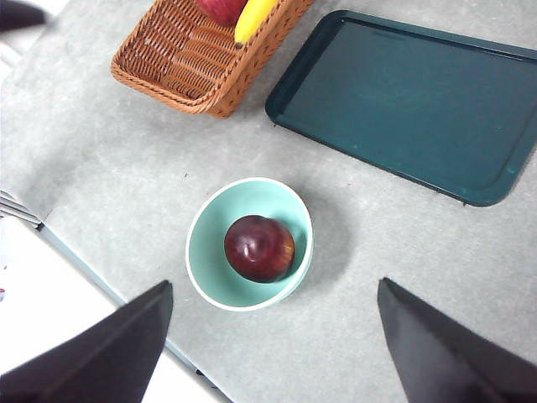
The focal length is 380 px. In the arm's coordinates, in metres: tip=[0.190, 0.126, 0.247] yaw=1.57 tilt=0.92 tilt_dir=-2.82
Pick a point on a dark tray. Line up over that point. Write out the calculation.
Dark tray: at (410, 110)
Where the gripper would land: (379, 357)
Error right in the image ~ 0.059 m
Error up in the image ~ 0.226 m
Image right, in the arm's axes = (cos(yaw), sin(yaw)) = (cos(1.57), sin(1.57)) = (0.001, 1.000)
Image up, in the arm's axes = (-sin(yaw), cos(yaw)) = (-1.000, 0.001)
Move = error right * image right + error up * image up = 0.059 * (0.001, 1.000) + 0.226 * (-1.000, 0.001) = (-0.226, 0.059) m
Goal = tip + move = (0.190, 0.126) + (-0.226, 0.059) = (-0.036, 0.185) m
Length of the move = sqrt((-0.226)**2 + 0.059**2) = 0.234 m
Lined up before the move (within 0.02 m)? 0.234 >= 0.02, so no
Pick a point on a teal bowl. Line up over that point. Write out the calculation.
Teal bowl: at (206, 260)
Where the gripper would land: (379, 357)
Error right in the image ~ -0.145 m
Error up in the image ~ 0.084 m
Image right, in the arm's axes = (cos(yaw), sin(yaw)) = (cos(1.57), sin(1.57)) = (0.001, 1.000)
Image up, in the arm's axes = (-sin(yaw), cos(yaw)) = (-1.000, 0.001)
Move = error right * image right + error up * image up = -0.145 * (0.001, 1.000) + 0.084 * (-1.000, 0.001) = (-0.084, -0.145) m
Goal = tip + move = (0.190, 0.126) + (-0.084, -0.145) = (0.106, -0.019) m
Length of the move = sqrt((-0.084)**2 + (-0.145)**2) = 0.168 m
Lined up before the move (within 0.02 m)? 0.168 >= 0.02, so no
